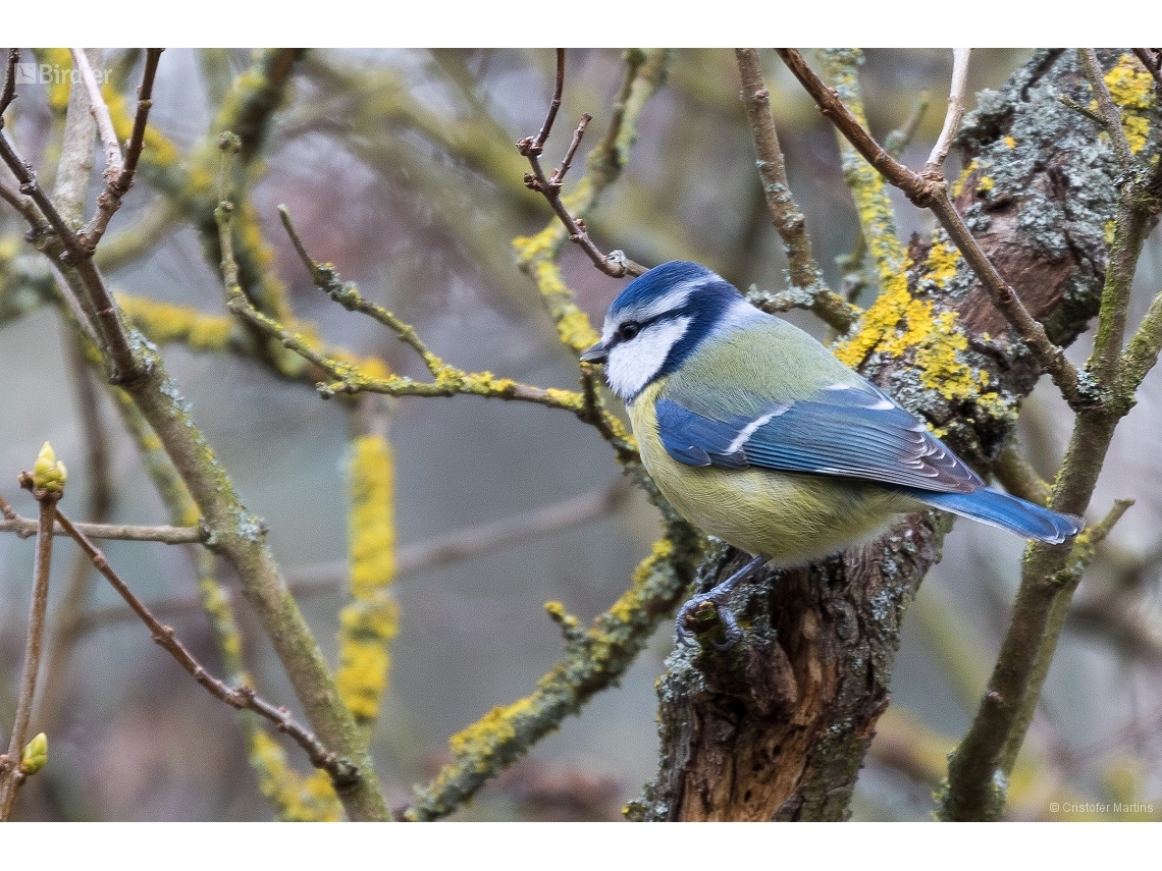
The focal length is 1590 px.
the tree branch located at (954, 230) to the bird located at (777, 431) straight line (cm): 8
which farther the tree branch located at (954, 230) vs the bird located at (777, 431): bird
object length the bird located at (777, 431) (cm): 12
